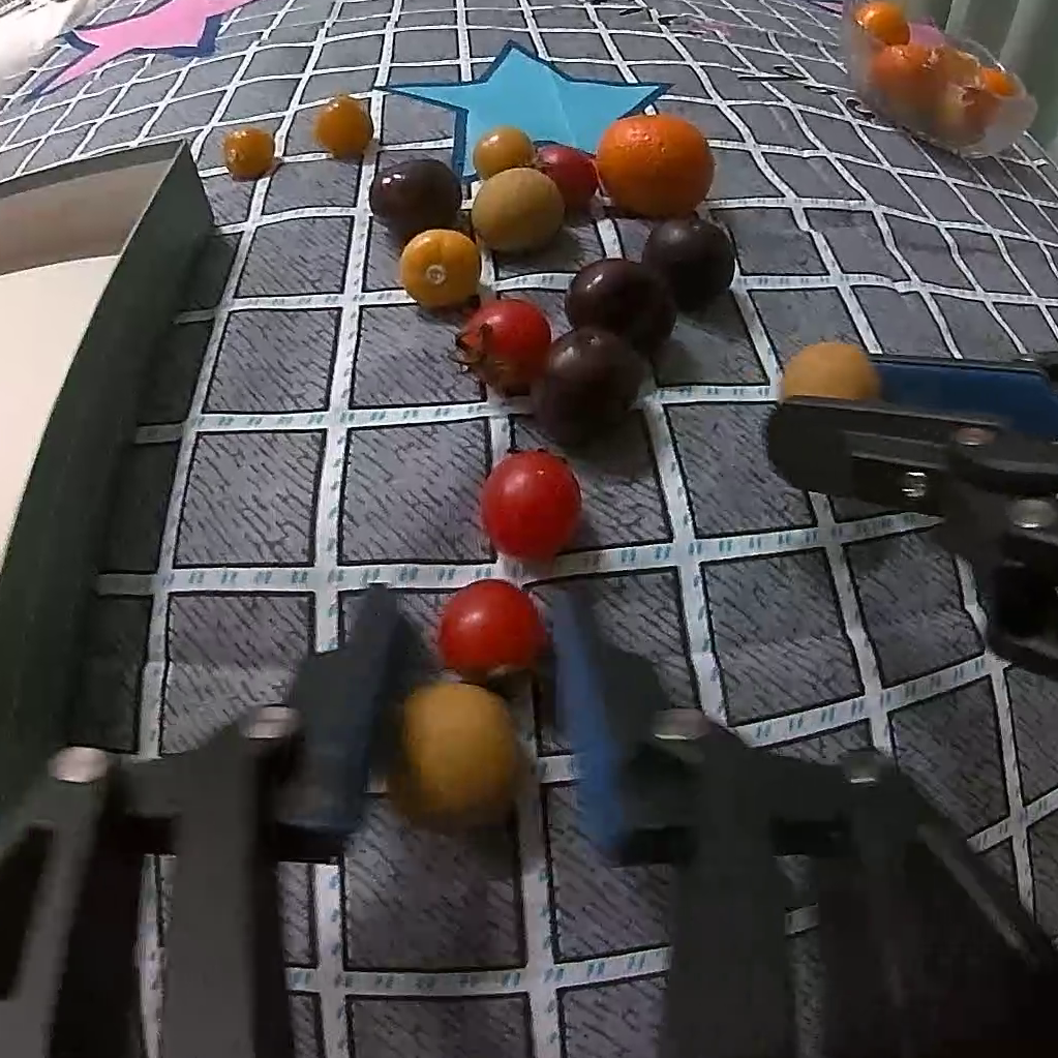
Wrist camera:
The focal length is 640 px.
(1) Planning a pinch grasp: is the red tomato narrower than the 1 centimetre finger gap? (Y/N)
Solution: N
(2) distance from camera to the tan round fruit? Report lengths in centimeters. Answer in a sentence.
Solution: In camera coordinates, the tan round fruit has a depth of 9 centimetres.
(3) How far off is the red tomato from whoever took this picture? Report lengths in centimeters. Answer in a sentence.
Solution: The red tomato is at a depth of 11 centimetres.
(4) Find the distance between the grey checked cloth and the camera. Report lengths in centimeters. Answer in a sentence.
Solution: The z-distance from the camera to the grey checked cloth is 23 centimetres.
